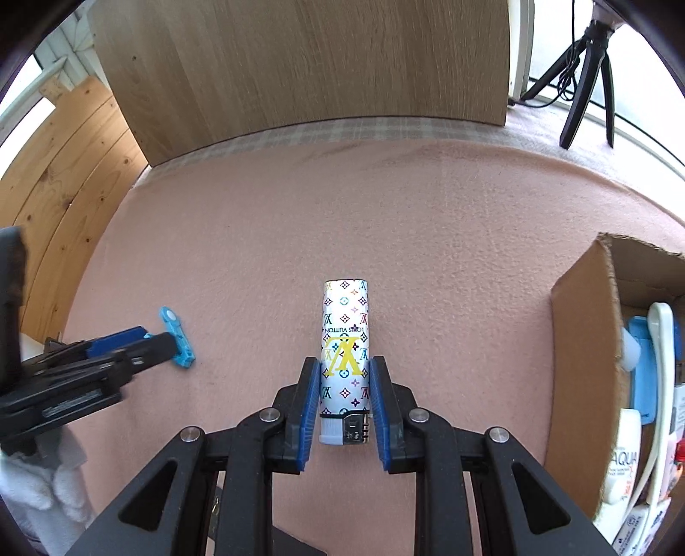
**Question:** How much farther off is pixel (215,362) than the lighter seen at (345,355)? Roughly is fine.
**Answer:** The difference in camera distance, pixel (215,362) minus the lighter seen at (345,355), is 48 millimeters.

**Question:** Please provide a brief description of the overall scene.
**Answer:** A black gripper with blue pads is positioned around a patterned lighter above a surface covered in pink fabric. A cardboard box holding assorted items is on the right, and another gripper with blue pads is on the left near a small bright blue object. Wooden panels and a black tripod are visible in the background.

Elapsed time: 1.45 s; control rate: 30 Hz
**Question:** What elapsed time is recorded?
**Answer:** The recorded elapsed time is 1.45 s.

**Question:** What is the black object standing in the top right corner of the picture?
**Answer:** A tripod.

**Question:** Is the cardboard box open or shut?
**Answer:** Open.

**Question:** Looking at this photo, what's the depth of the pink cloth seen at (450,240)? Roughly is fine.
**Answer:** Measured from the camera, the pink cloth seen at (450,240) is 166 millimeters away.

